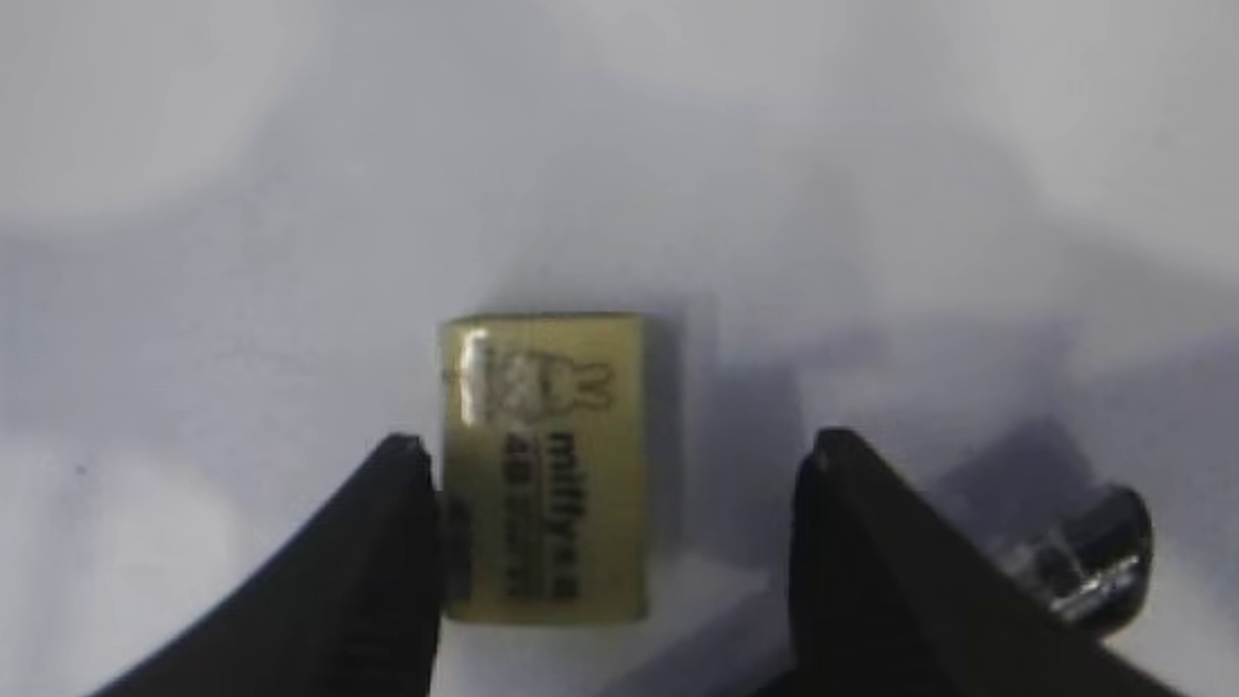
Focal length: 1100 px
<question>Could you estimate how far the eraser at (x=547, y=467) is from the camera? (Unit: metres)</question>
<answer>About 0.114 m from the camera.</answer>
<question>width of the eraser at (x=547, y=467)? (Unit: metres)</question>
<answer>It measures about 0.021 m.</answer>
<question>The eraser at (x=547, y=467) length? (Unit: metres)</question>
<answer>I make the eraser at (x=547, y=467) about 0.032 m.</answer>
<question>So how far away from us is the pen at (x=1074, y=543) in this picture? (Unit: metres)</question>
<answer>Roughly 0.114 m.</answer>
